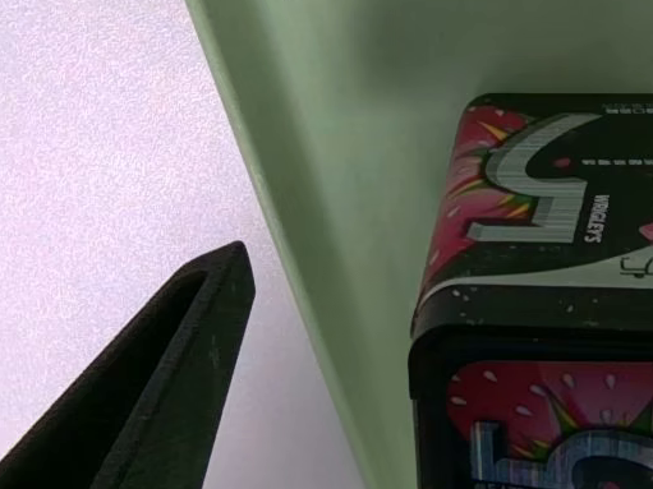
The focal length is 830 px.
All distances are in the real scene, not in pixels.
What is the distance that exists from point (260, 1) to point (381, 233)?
49 mm

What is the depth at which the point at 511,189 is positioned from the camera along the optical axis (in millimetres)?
110

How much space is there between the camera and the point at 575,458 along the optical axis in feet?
0.291

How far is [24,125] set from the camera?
0.180 m

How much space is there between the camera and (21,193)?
18.8cm

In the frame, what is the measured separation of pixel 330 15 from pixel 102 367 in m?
0.082

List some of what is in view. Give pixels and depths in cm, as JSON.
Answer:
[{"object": "black packet", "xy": [596, 359], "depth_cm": 8.2}]

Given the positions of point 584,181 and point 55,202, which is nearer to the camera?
point 584,181

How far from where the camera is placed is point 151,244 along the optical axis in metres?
0.187

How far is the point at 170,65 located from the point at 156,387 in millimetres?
88

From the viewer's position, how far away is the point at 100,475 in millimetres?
83

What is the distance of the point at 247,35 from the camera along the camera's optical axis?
157mm

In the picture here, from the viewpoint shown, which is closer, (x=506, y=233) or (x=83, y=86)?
(x=506, y=233)

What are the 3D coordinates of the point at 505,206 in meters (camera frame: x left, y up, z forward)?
(-0.023, 0.005, 0.106)

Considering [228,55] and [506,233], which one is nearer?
[506,233]

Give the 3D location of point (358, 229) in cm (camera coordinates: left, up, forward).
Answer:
(-0.7, 0.3, 17.2)

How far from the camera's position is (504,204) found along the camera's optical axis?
0.350 ft

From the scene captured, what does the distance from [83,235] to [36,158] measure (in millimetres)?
18
